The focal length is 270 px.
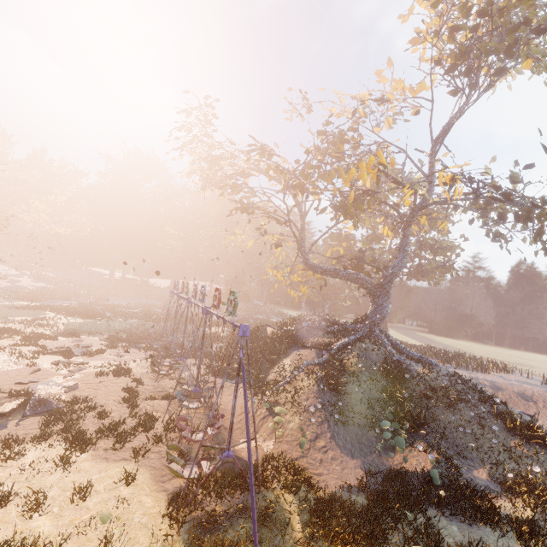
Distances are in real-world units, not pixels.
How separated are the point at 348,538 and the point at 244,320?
42943 millimetres

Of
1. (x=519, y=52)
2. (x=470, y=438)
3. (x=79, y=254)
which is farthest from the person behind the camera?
(x=79, y=254)

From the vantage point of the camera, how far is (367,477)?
12.2 m

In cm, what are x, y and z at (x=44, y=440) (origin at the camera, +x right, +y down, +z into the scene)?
(-964, 702, 1148)

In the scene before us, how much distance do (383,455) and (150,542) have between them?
11503 millimetres

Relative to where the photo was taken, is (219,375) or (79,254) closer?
(219,375)

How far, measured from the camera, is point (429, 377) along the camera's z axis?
60.4 ft

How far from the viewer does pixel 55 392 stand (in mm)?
16125

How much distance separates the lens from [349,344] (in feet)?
72.0

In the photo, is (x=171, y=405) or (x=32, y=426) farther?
(x=171, y=405)

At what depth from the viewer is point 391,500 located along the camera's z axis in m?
10.9

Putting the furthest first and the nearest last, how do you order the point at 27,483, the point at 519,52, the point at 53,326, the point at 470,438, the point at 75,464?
1. the point at 53,326
2. the point at 519,52
3. the point at 470,438
4. the point at 75,464
5. the point at 27,483

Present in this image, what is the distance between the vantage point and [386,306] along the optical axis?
23.7 m

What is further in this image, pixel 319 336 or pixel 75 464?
pixel 319 336

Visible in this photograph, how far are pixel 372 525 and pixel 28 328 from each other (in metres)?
34.8

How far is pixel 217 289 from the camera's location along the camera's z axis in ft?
45.4

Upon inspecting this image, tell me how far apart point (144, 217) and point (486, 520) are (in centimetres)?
7978

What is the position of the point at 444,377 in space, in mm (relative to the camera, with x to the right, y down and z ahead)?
(11591, 7024, 18500)

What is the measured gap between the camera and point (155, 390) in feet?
61.8

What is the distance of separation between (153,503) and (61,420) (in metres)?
7.07

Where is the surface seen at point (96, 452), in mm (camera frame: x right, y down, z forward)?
(-7371, 7442, 11367)

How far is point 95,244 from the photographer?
76000 mm

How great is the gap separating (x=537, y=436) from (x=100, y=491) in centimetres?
2020
